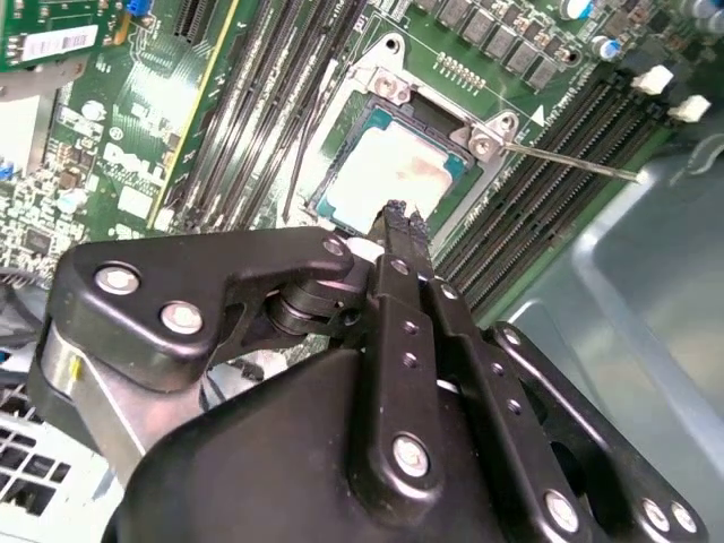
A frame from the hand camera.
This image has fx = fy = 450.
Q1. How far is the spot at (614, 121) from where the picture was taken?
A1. 0.179 meters

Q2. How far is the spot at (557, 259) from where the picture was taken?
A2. 0.216 meters

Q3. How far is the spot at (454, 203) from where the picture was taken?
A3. 0.202 meters

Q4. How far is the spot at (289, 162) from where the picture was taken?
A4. 0.192 meters

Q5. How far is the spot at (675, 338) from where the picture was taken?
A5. 0.150 meters

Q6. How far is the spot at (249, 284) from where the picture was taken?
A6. 0.091 meters

